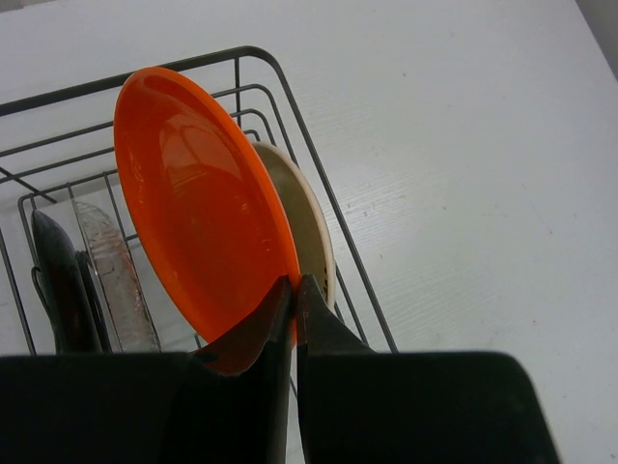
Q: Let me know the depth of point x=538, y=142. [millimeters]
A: About 427 millimeters from the camera.
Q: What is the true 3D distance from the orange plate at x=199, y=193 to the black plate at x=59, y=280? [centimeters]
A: Roughly 9.1 centimeters.
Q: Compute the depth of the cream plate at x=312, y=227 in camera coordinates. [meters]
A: Somewhere near 0.221 meters.
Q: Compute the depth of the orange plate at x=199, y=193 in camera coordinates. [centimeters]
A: It's roughly 19.3 centimeters from the lens.
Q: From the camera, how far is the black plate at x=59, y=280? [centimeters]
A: The depth is 20.3 centimeters.
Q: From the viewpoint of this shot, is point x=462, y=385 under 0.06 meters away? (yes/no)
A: yes
